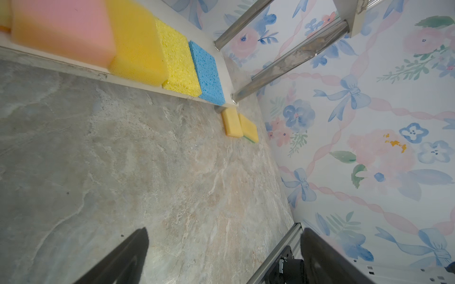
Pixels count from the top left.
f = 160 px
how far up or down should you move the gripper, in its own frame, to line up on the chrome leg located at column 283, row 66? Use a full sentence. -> The TCP, moving up or down in the tool frame to center on the chrome leg located at column 283, row 66, needs to go 76 mm up.
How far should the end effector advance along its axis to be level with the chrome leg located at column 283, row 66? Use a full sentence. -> Moving straight along its axis, the tool tip reaches the level of the chrome leg located at column 283, row 66 after 345 mm.
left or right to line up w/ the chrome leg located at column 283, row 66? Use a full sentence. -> To center on the chrome leg located at column 283, row 66, the arm must translate right.
